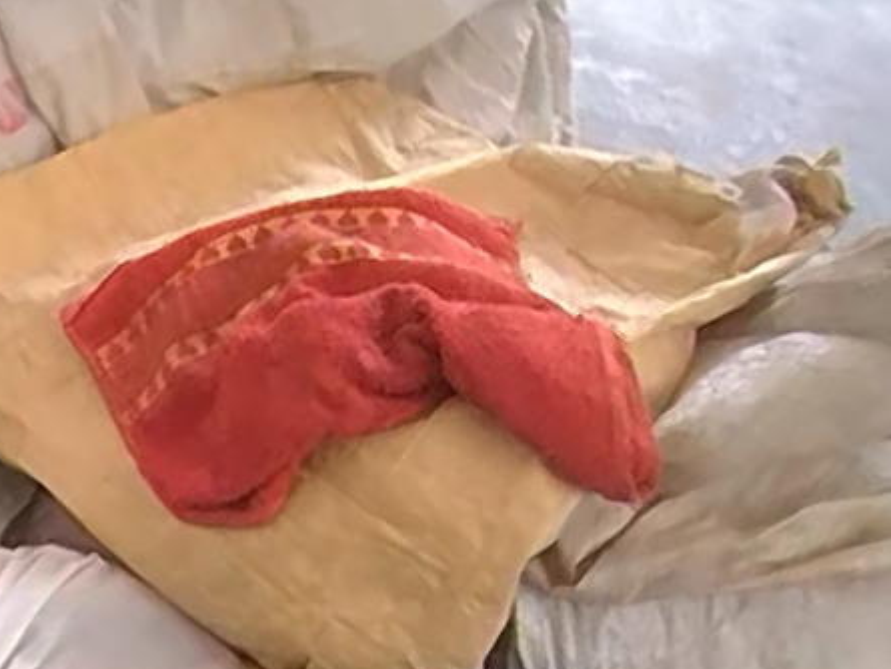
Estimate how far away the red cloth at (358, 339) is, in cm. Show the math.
Opposite edges: (90, 376), (618, 339)
Real size ~ 27.6 cm
Size in the image = sqrt((618 - 90)**2 + (376 - 339)**2) = 529 px
Focal length ~ 1150 px
Depth = focal length * real size / size in the image = 1150 * 27.6 / 529 = 60.0 cm
